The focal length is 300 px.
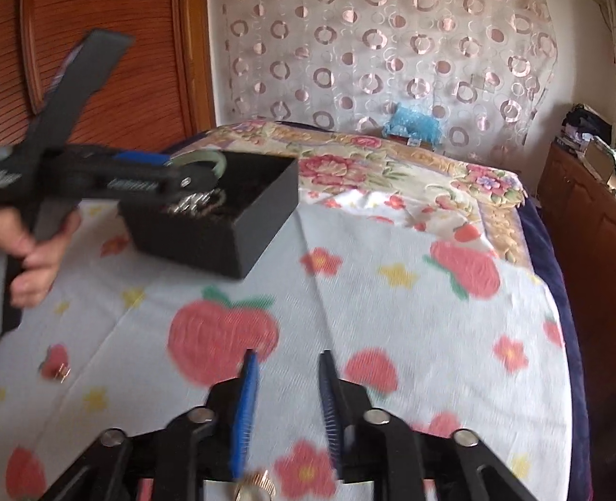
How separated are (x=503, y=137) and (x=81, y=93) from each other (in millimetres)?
2112

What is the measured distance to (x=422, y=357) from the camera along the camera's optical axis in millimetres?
180

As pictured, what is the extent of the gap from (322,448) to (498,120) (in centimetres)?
206.8

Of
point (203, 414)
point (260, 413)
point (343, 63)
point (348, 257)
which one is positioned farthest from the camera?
point (343, 63)

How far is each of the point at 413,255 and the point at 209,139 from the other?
1.17 m

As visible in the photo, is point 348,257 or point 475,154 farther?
point 475,154

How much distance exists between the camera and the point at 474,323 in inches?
7.94

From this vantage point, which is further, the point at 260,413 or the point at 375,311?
the point at 375,311

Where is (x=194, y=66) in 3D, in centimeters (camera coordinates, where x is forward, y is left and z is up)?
(174.2, 78.6, 137.7)

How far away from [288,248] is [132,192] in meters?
0.15

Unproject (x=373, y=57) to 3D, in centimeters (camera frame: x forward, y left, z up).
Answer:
(160.1, -43.7, 126.4)

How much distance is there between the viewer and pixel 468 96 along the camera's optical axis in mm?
1510

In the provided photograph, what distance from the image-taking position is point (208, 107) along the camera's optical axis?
6.748ft

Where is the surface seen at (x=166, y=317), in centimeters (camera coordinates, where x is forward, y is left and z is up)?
(20.0, 10.6, -4.8)

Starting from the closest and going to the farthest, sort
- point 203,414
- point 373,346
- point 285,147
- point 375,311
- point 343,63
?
point 203,414 < point 373,346 < point 375,311 < point 285,147 < point 343,63

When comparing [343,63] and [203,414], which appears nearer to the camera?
[203,414]

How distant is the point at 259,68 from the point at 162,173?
216.5 cm

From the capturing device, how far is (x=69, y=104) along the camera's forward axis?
10.2 centimetres

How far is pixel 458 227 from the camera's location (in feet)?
2.25

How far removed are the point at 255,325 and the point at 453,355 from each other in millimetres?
142

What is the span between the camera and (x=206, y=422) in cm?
6.7

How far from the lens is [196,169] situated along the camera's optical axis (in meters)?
0.20

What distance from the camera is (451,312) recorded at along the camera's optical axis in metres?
0.21
